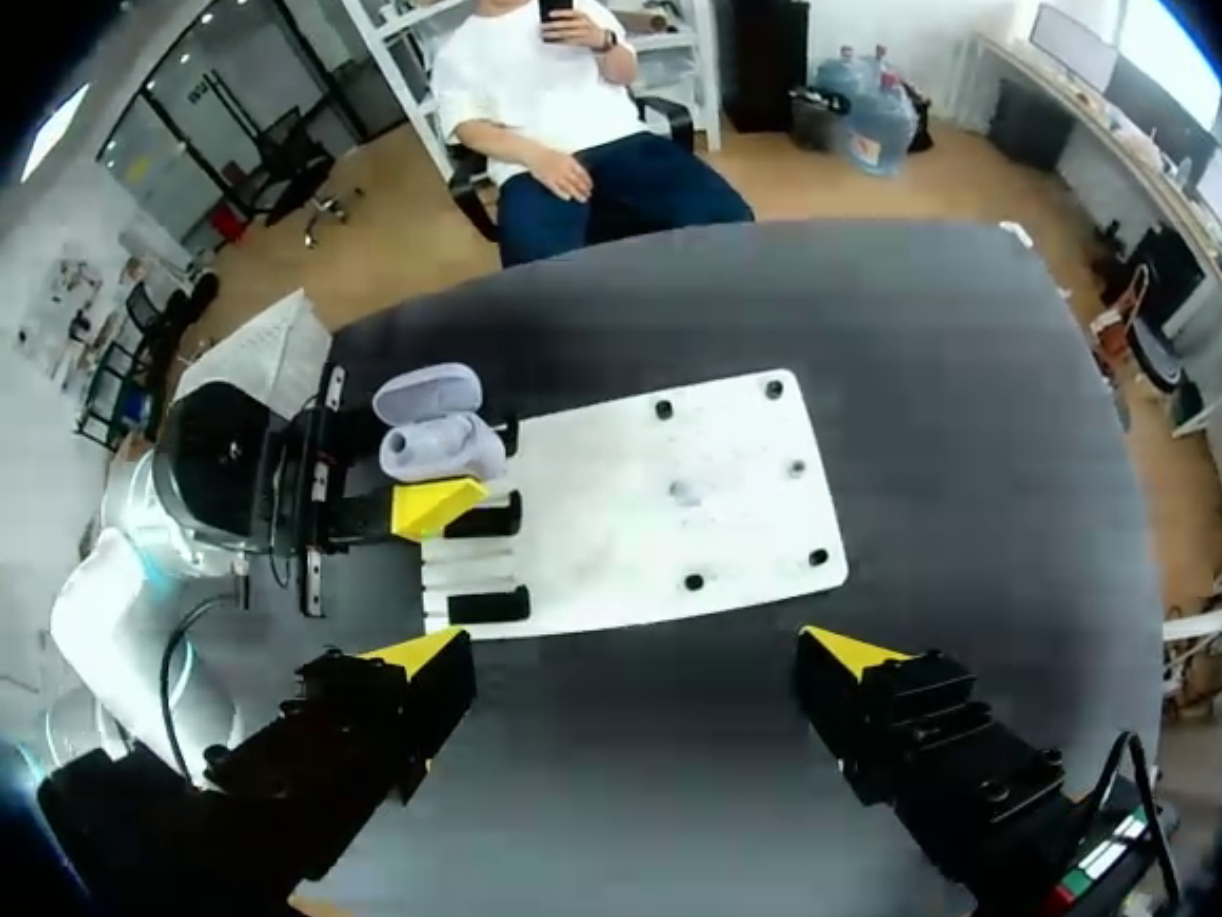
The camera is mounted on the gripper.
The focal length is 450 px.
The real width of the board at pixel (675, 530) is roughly 21.8 cm.
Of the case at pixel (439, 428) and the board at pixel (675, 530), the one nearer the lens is the case.
